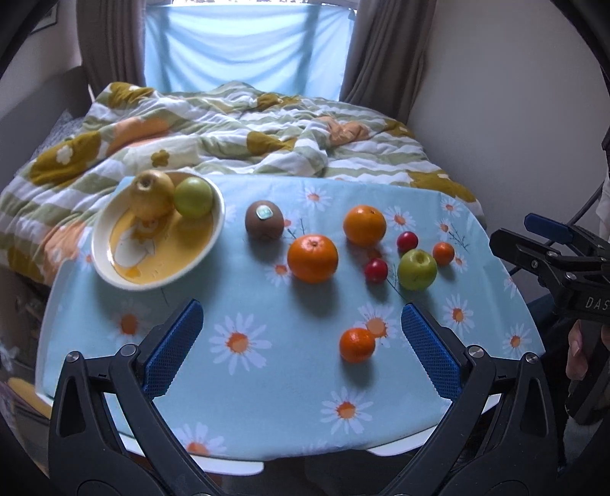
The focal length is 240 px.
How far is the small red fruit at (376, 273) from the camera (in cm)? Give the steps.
True span ≈ 3.0 cm
Edge pixels: (376, 258), (376, 283)
Span in the image = 283 - 258 = 25 px
Depth = focal length · true span / span in the image = 240 · 3.0 / 25 = 28.8 cm
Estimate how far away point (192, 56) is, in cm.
102.7
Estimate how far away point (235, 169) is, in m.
0.669
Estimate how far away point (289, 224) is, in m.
0.325
